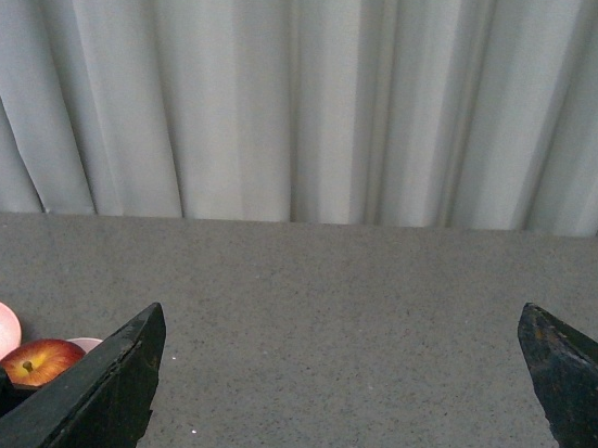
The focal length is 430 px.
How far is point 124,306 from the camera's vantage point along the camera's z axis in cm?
52.2

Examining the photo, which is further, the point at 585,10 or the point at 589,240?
the point at 589,240

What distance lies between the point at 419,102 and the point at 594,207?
321 mm

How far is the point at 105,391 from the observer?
2.93 inches

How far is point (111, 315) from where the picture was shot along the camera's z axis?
0.508m

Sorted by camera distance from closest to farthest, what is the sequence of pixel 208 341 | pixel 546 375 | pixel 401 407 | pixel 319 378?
pixel 546 375 < pixel 401 407 < pixel 319 378 < pixel 208 341

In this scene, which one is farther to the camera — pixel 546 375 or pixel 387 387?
pixel 387 387

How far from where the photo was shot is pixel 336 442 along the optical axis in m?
0.379

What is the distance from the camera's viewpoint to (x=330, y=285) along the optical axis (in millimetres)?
552

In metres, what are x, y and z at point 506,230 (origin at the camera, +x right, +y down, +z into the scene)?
(0.321, 0.010, 0.668)

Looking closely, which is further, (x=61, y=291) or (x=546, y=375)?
(x=61, y=291)

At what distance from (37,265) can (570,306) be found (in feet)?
2.277

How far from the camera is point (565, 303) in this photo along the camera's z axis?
0.533m

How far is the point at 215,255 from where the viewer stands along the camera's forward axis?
1.989 ft

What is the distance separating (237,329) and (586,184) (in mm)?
550

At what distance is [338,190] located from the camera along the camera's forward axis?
0.664m

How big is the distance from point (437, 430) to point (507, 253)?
32.1 centimetres

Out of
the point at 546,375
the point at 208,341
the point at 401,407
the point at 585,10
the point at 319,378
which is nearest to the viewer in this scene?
the point at 546,375

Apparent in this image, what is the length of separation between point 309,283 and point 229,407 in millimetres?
194

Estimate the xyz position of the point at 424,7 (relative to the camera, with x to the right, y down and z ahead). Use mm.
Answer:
(160, -276, 541)

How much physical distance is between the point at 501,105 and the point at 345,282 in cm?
33.6

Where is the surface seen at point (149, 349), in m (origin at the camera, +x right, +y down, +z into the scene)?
(-0.031, 0.026, 0.090)

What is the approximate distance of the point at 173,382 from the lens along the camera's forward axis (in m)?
0.429
